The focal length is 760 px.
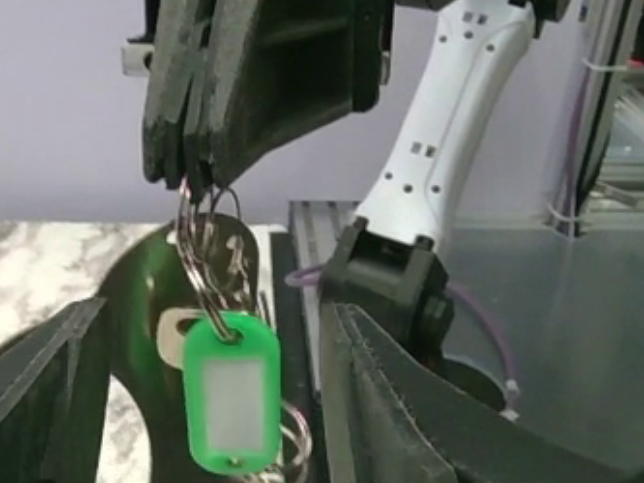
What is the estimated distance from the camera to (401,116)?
81.1 cm

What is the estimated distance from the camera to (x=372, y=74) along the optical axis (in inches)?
8.25

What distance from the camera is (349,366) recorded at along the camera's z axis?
0.121 m

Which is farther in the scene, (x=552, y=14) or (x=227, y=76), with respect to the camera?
(x=552, y=14)

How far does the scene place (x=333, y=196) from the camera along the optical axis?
0.853 m

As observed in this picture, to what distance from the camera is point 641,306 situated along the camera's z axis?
0.744 meters

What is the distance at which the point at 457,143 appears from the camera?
0.517 meters

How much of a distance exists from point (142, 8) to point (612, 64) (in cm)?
46.0

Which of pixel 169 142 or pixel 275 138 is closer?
pixel 169 142

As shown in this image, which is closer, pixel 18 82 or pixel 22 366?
pixel 22 366

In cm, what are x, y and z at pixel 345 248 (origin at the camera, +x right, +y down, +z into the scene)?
(1.5, 0.4, 51.9)

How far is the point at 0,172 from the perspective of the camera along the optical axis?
31.10 inches

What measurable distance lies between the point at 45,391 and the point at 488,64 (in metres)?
0.463

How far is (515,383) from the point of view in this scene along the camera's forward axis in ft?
2.064

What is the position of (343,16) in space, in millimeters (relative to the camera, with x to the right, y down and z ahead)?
(5, -59, 200)

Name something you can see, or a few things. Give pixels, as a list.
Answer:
- green key (231, 406)
- keyring (198, 238)

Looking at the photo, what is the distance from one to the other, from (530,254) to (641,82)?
24.00 inches

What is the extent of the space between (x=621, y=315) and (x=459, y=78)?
328 mm
